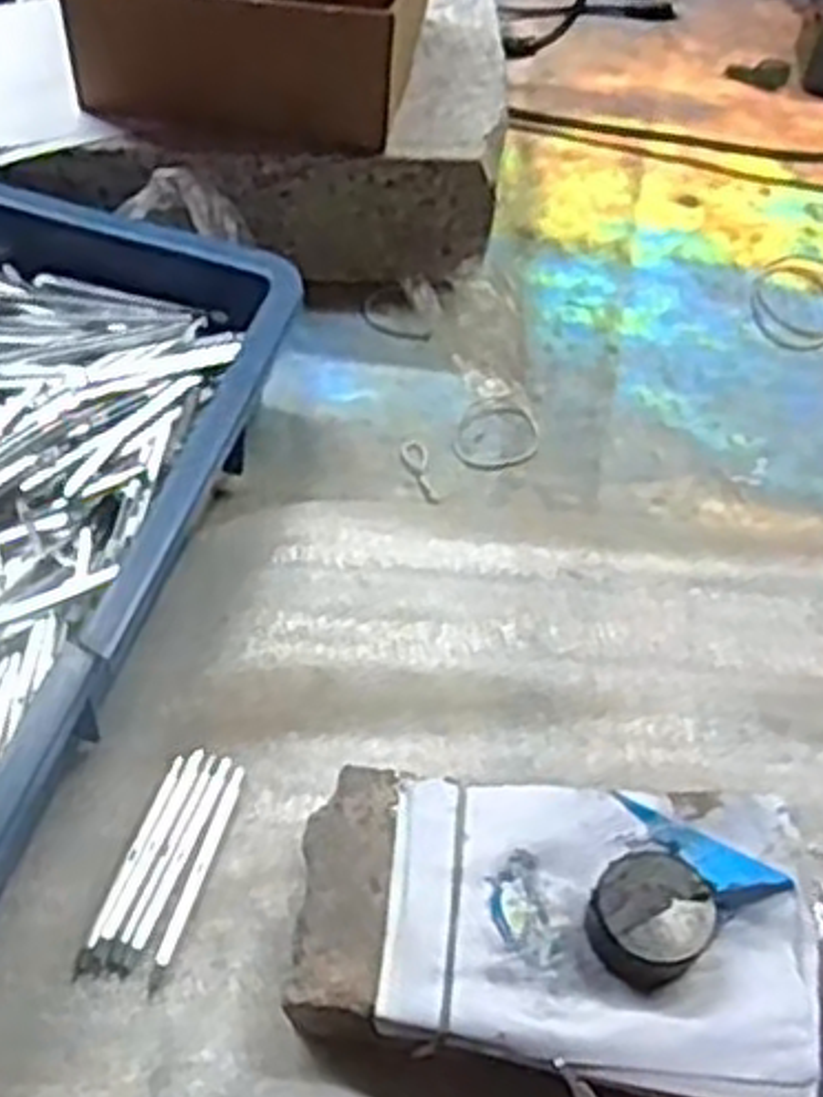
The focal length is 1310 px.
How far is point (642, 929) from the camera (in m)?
0.42
